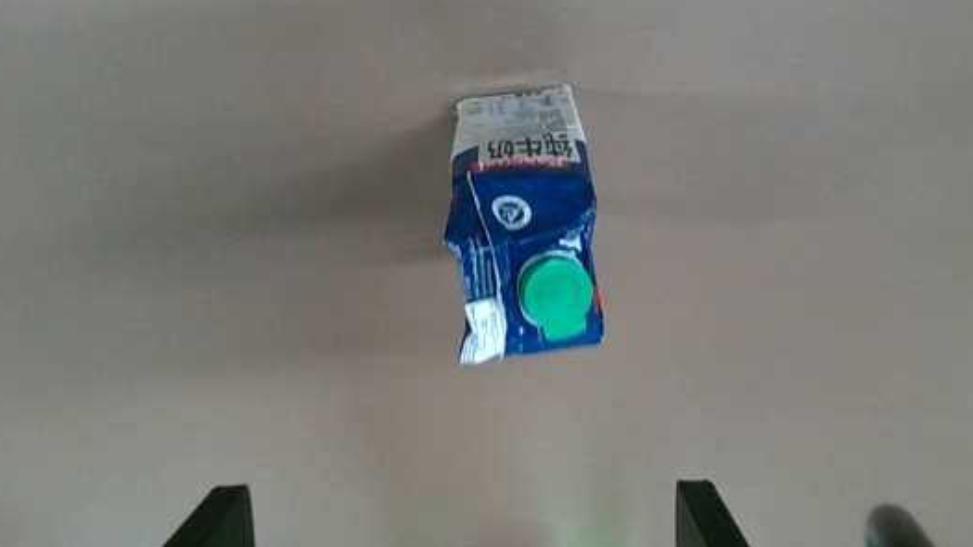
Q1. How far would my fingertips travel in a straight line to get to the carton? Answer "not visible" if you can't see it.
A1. 15.4 cm.

